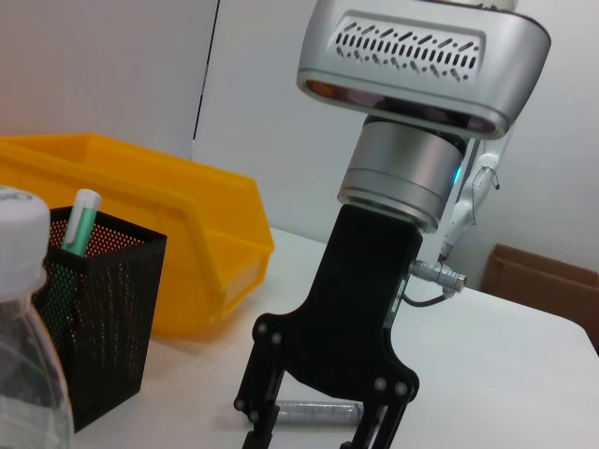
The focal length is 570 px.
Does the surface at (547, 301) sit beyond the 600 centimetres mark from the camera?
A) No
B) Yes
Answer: A) No
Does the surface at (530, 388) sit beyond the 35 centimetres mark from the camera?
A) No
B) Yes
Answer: B) Yes
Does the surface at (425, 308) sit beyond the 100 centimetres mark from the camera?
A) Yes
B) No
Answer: B) No
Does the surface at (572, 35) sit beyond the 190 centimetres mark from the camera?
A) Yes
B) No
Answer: A) Yes
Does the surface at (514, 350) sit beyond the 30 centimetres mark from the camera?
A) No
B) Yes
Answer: B) Yes
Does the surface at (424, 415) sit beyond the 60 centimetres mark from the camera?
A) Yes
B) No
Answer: B) No
